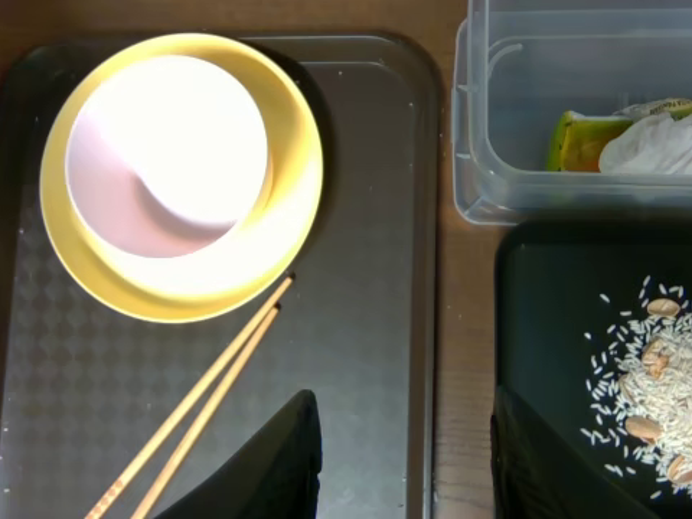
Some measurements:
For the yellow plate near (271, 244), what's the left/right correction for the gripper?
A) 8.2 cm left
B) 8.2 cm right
A

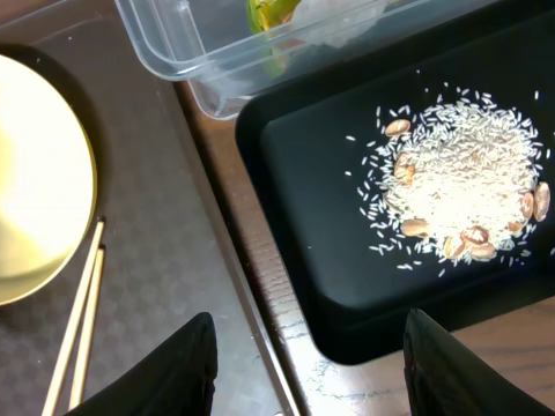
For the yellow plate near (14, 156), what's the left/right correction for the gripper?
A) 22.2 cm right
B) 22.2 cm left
B

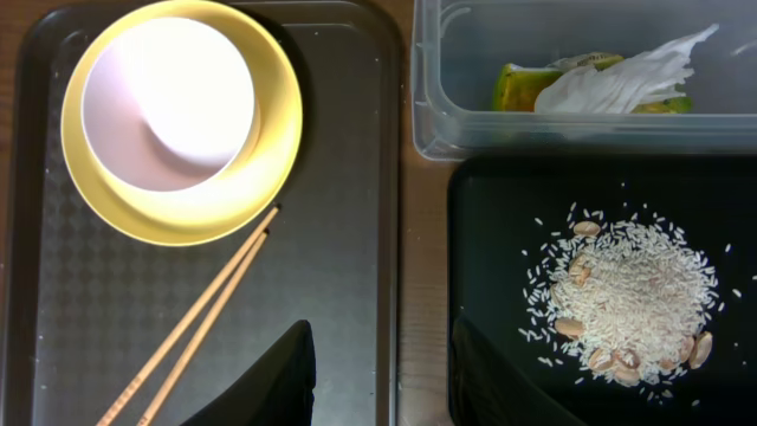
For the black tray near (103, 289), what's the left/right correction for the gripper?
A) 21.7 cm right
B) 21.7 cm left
B

